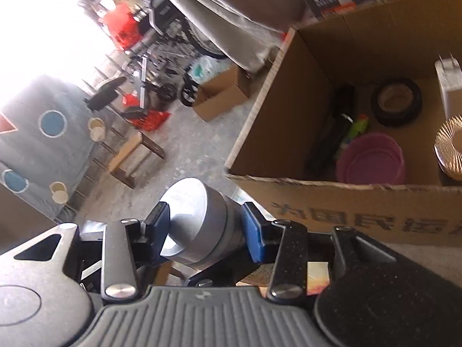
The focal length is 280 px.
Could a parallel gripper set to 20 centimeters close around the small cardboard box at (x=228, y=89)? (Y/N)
N
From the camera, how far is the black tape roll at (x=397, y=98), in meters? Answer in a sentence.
The depth of the black tape roll at (x=397, y=98) is 0.276 meters.
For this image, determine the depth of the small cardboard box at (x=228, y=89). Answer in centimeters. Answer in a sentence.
Relative to the camera, the small cardboard box at (x=228, y=89) sits at a depth of 147.1 centimeters.
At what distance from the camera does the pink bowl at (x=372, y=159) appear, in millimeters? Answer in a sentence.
From the viewpoint of this photo, the pink bowl at (x=372, y=159) is 258 millimeters away.
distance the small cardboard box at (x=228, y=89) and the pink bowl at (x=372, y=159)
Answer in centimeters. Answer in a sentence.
In the real scene, the small cardboard box at (x=228, y=89) and the pink bowl at (x=372, y=159) are separated by 125.0 centimeters, point to point.
